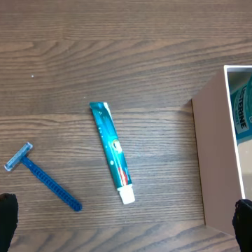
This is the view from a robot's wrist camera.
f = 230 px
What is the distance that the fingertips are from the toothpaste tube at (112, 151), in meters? about 0.208m
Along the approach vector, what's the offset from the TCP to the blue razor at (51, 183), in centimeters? about 16.4cm
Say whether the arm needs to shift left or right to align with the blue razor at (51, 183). left
